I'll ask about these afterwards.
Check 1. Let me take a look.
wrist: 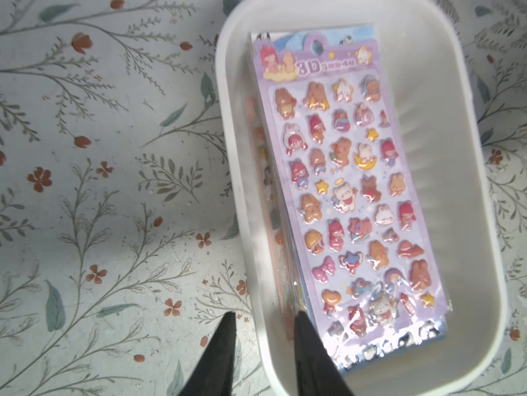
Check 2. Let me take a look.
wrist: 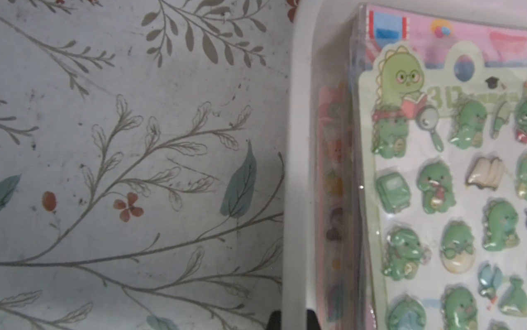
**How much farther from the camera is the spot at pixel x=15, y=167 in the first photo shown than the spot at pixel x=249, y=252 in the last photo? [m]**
0.030 m

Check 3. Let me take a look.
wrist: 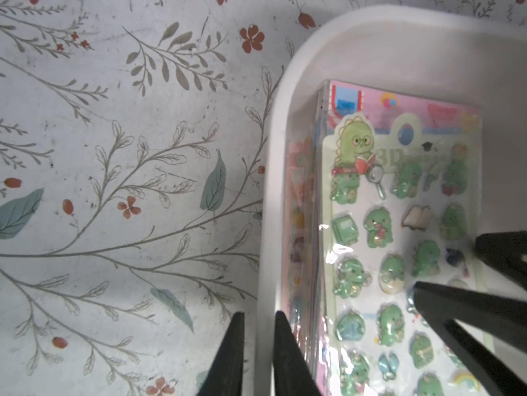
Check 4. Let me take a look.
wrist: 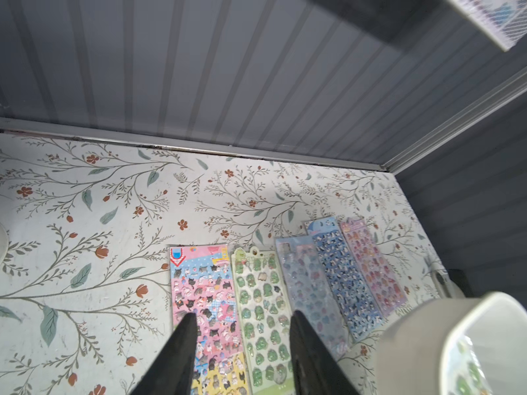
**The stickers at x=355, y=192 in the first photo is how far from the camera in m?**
0.148 m

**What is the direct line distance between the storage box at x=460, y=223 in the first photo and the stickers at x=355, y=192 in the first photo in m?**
0.081 m

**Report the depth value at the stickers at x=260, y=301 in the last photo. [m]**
0.362 m

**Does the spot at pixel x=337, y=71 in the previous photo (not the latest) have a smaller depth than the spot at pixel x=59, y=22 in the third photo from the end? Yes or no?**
yes

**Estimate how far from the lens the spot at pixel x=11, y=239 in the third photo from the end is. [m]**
0.132 m

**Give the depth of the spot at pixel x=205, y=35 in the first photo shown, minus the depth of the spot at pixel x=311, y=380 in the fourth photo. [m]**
0.120 m

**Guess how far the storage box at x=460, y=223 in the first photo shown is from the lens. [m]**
0.156 m

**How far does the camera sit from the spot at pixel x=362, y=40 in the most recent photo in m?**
0.387 m

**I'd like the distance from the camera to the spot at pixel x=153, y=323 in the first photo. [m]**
0.173 m

